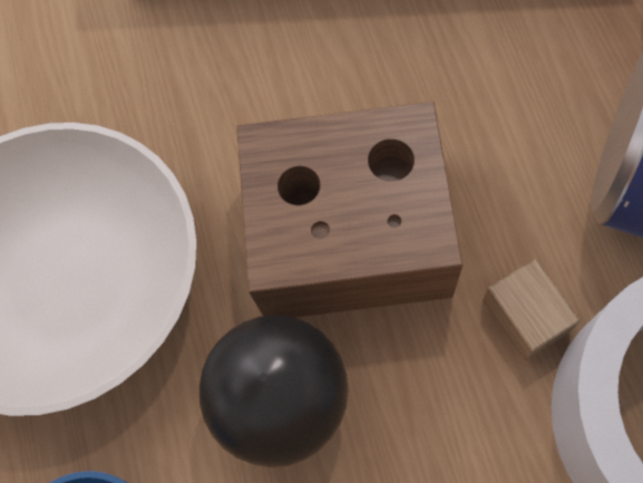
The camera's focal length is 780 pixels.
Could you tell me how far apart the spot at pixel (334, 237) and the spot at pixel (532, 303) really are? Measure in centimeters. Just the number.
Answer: 8.5
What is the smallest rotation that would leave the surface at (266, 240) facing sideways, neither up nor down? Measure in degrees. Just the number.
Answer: 90
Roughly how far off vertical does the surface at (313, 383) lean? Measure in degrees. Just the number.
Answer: 53
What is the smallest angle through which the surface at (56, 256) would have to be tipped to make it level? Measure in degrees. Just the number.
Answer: 0
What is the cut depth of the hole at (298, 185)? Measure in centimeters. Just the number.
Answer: 3.0
